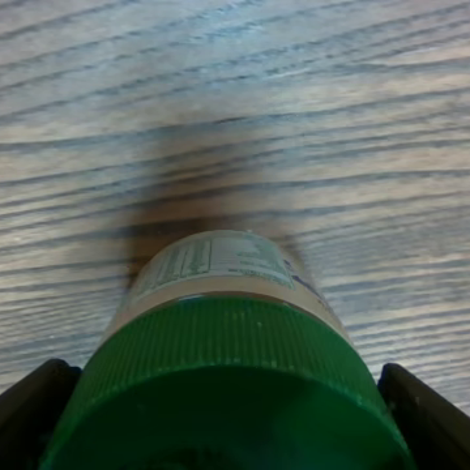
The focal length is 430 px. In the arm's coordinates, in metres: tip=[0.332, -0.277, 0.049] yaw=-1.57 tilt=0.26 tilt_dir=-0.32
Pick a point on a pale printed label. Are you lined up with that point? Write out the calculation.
Pale printed label: pixel (222, 261)
Going straight down, the gripper lands at: (206, 298)
Offset right in the picture: about 0.002 m
Offset up in the picture: about 0.026 m
Picture right, in the arm's axes = (cos(yaw), sin(yaw)) = (cos(-1.57), sin(-1.57)) = (0.001, -1.000)
Picture up, in the arm's axes = (-sin(yaw), cos(yaw)) = (1.000, 0.001)
Move = offset right * picture right + offset up * picture up = 0.002 * (0.001, -1.000) + 0.026 * (1.000, 0.001) = (0.026, -0.002) m
New position = tip + move = (0.332, -0.277) + (0.026, -0.002) = (0.358, -0.279) m
Distance to move = sqrt(0.026^2 + (-0.002)^2) = 0.026 m
Lined up (within 0.02 m)? 0.026 >= 0.02, so no
